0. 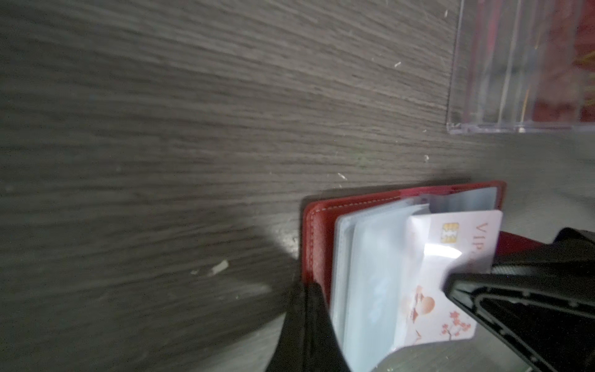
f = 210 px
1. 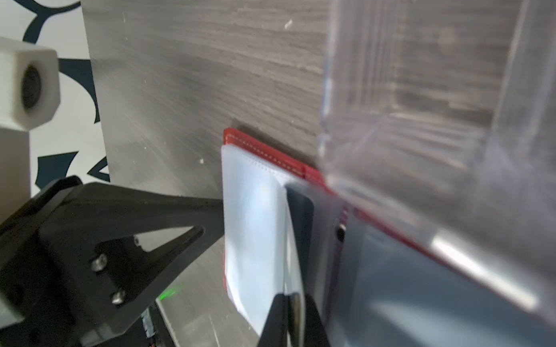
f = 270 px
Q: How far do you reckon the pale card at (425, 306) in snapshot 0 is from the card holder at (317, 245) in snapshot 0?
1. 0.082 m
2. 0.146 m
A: 1.
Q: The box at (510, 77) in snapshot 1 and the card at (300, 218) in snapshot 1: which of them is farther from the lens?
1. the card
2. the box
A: 1.
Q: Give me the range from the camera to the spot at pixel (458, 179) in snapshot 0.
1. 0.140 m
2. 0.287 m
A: 1.
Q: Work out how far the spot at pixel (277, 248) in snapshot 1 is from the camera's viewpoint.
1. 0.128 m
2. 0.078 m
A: 1.
